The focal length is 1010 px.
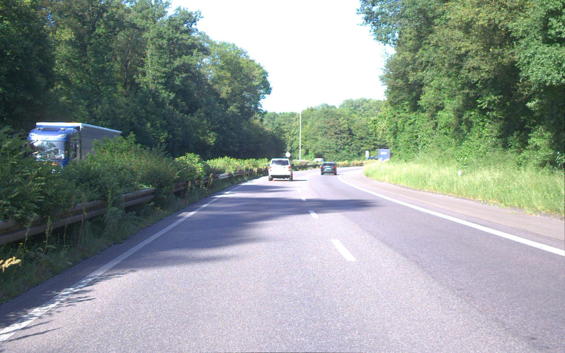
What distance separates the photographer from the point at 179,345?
330 inches

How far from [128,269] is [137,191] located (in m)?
9.22

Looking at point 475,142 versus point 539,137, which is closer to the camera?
point 539,137

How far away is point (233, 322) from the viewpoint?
31.4 feet

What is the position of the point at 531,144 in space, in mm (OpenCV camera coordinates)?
(11920, -1331, 47895)

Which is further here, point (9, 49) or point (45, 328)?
point (9, 49)

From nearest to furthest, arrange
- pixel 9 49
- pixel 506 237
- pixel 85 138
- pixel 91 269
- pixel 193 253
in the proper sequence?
pixel 91 269, pixel 193 253, pixel 506 237, pixel 85 138, pixel 9 49

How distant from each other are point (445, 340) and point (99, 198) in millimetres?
10979

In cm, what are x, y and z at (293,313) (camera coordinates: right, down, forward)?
(13, 141, 1018)

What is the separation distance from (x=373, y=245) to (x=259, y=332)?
30.9ft

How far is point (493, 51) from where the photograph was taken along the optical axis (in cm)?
4205

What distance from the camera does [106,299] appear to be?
36.7ft

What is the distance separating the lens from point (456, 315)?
10.2 meters

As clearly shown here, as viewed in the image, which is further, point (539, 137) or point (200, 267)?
point (539, 137)

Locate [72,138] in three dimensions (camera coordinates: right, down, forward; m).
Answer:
(-11.50, -1.88, 55.74)

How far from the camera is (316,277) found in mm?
13190

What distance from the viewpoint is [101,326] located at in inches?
367

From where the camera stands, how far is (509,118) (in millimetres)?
53402

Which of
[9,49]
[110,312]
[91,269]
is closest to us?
[110,312]

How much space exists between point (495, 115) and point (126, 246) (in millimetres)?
42140

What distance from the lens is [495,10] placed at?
123 ft

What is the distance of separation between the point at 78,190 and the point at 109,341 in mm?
7490

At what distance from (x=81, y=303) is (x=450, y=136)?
213 ft
